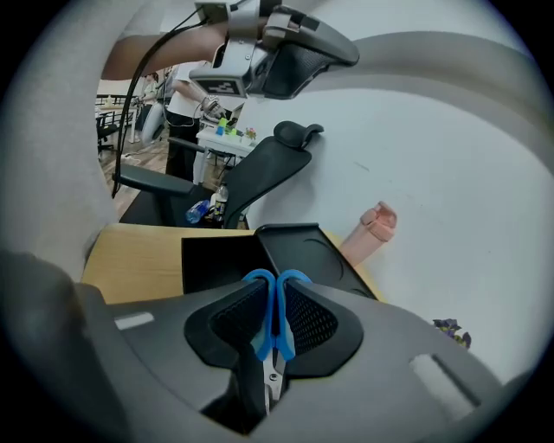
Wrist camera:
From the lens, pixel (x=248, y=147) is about 94.6 cm away.
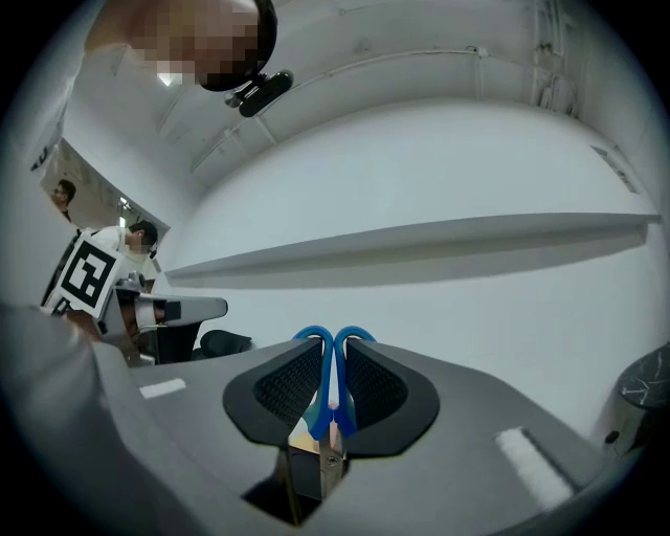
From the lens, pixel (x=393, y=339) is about 50.4 cm away.
